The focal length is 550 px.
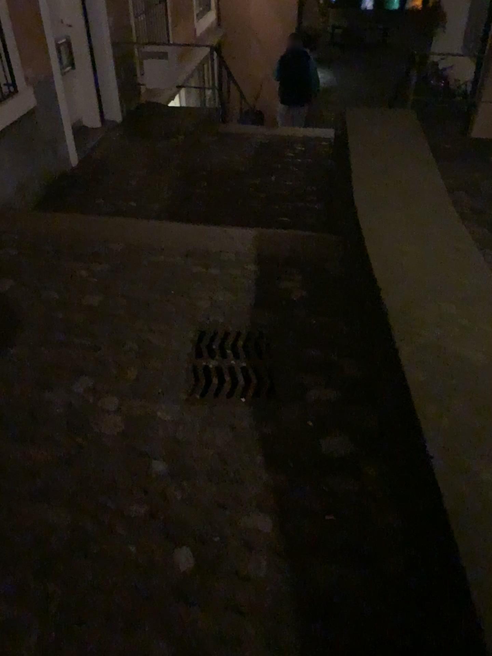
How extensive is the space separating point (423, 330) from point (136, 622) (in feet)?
4.32

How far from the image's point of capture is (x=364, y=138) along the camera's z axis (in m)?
3.52

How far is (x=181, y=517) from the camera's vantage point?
5.71ft

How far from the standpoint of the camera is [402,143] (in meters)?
3.35

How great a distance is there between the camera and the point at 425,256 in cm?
236

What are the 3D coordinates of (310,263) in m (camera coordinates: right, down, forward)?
(0.36, -0.31, 3.00)

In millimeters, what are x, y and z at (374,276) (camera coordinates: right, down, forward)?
(548, -188, 2316)

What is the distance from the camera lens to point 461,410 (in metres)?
1.64

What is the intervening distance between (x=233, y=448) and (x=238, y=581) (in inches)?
20.1

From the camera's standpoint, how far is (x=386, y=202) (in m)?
2.75

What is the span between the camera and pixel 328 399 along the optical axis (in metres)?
2.17

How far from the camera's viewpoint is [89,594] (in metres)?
1.55

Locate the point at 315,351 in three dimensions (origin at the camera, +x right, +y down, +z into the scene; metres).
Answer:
(0.31, 0.13, 2.43)

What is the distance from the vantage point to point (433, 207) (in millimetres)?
2691
